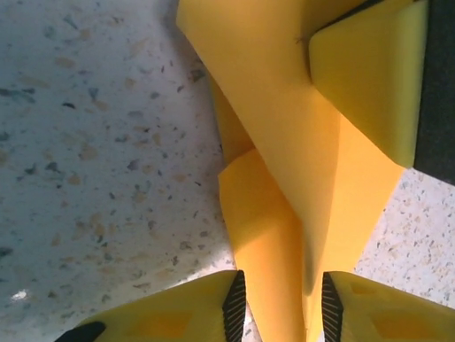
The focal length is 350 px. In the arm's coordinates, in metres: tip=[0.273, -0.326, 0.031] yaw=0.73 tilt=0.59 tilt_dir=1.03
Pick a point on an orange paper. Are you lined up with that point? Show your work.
Orange paper: pixel (279, 81)
Spot straight below the gripper: (254, 257)
Error right in the image ~ 0.008 m
Error up in the image ~ 0.053 m
Image right, in the arm's axes = (cos(yaw), sin(yaw)) = (cos(0.73), sin(0.73)) = (0.745, 0.667)
Image up, in the arm's axes = (-sin(yaw), cos(yaw)) = (-0.667, 0.745)
Move = error right * image right + error up * image up = 0.008 * (0.745, 0.667) + 0.053 * (-0.667, 0.745) = (-0.029, 0.045) m
Goal = tip + move = (0.273, -0.326) + (-0.029, 0.045) = (0.244, -0.281) m
Distance to move = sqrt((-0.029)**2 + 0.045**2) = 0.054 m
Lined up (within 0.02 m)? 0.054 >= 0.02, so no
